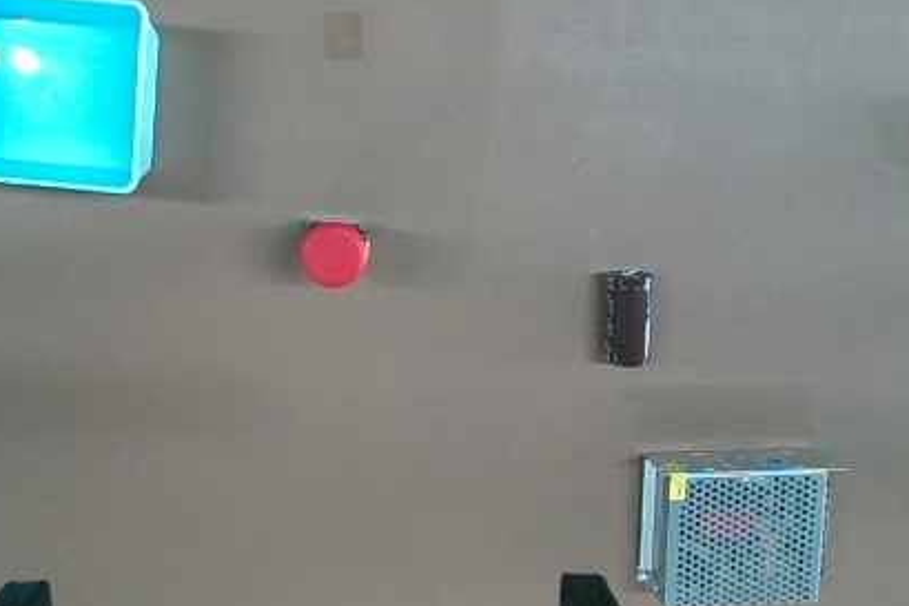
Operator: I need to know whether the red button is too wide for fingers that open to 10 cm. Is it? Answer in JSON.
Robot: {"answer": false}
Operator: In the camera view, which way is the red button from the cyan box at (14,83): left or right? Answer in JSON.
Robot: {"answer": "right"}
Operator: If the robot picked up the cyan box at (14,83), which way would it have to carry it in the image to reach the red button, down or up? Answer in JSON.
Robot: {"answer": "down"}
